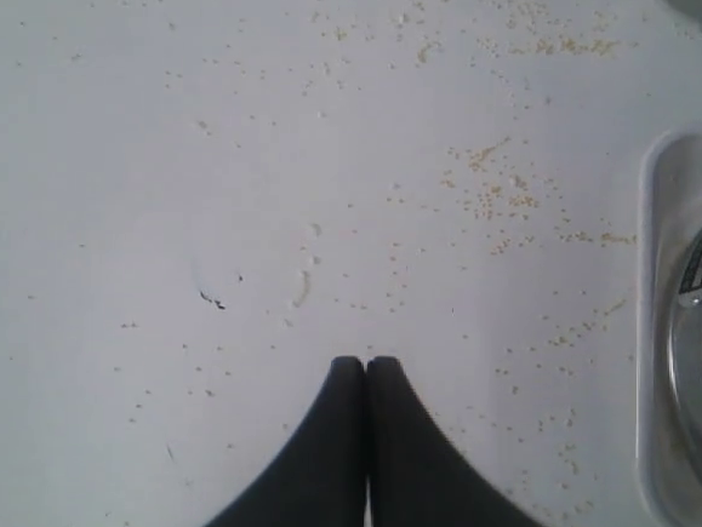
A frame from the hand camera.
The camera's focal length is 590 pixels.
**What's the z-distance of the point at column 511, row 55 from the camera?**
roughly 0.313 m

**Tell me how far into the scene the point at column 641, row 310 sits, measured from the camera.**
roughly 0.289 m

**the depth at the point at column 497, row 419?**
roughly 0.280 m

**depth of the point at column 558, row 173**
roughly 0.302 m

